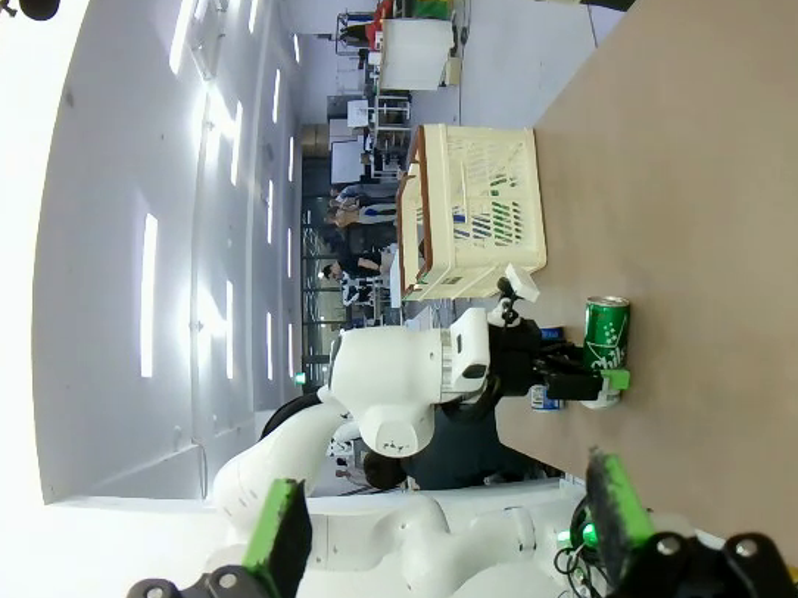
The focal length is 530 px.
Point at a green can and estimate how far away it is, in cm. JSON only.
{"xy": [608, 312], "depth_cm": 60.6}
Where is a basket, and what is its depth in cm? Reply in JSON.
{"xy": [468, 195], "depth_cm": 85.1}
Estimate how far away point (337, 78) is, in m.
5.198
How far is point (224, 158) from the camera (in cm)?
412.4
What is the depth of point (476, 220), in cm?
85.2
